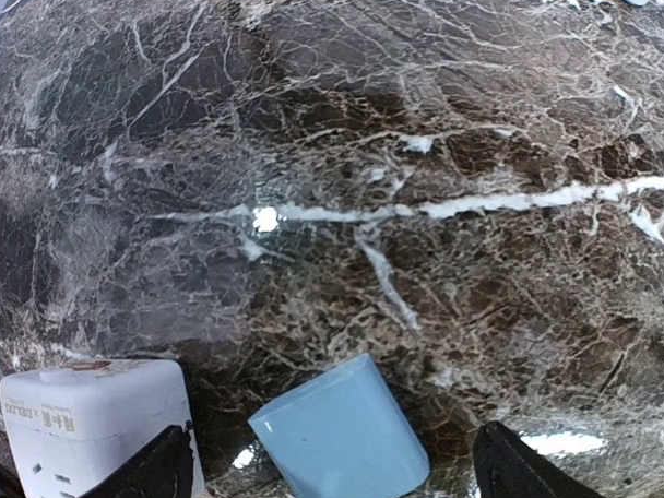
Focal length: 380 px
### How far is the spot at pixel (x=532, y=360) to the spot at pixel (x=115, y=127), in inches? Digits only.
8.0

### How far back from the lens is the spot at pixel (x=572, y=346), in inches? Digits only.
4.4

### Who is nearer to the camera, the spot at pixel (x=532, y=360) or the spot at pixel (x=27, y=311)?
spot at pixel (x=532, y=360)

### The spot at pixel (x=601, y=42) vs the spot at pixel (x=115, y=127): is the first one farther from the camera? (Y/N)
N.

### Estimate the camera's range to the spot at pixel (x=105, y=354). Measure in inches. Digits only.
5.6

### Range to the spot at pixel (x=123, y=203), in inches? Digits only.
5.8

